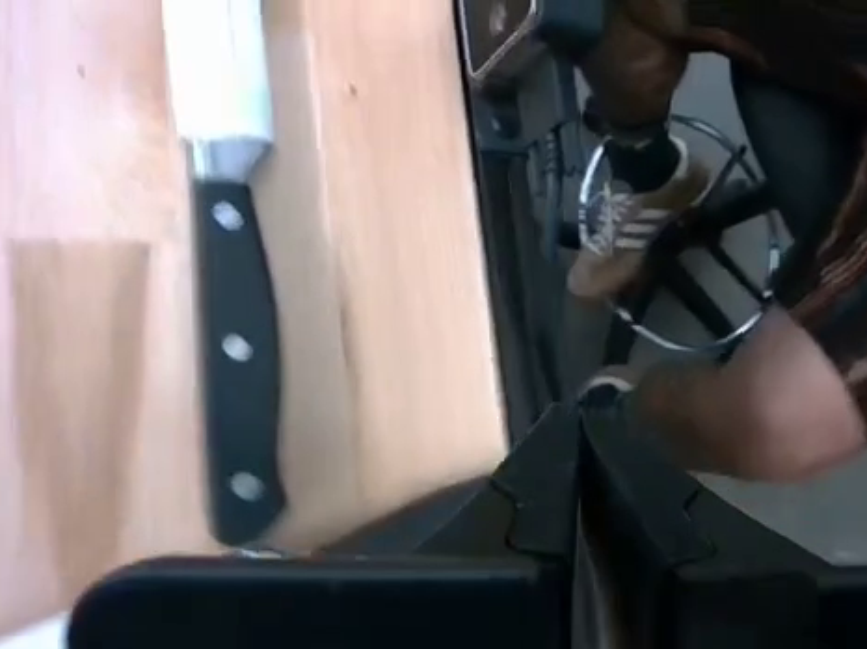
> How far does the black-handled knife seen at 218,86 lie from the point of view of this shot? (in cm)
17.7
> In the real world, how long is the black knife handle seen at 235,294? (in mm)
96
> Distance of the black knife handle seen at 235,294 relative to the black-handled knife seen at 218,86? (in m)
0.066
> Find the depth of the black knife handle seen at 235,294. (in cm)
16.0
